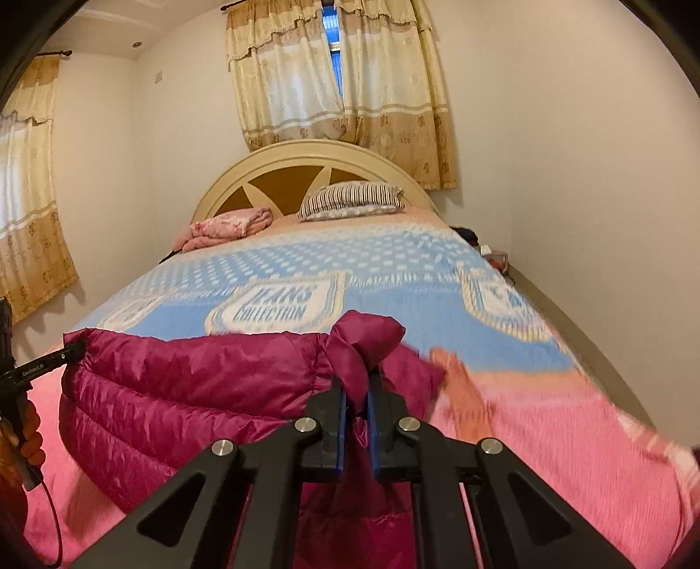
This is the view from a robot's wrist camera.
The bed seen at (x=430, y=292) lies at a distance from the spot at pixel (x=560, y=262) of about 46.8 inches.
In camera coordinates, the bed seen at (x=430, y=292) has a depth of 21.9 inches.
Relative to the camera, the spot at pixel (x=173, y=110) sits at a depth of 54.8 inches.
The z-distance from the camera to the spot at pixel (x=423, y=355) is 15.1 inches.
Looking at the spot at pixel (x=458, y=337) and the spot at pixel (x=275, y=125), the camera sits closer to the spot at pixel (x=458, y=337).
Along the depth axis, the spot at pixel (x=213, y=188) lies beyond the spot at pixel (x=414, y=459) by 62.8 inches.
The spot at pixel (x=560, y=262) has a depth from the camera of 45.7 inches.
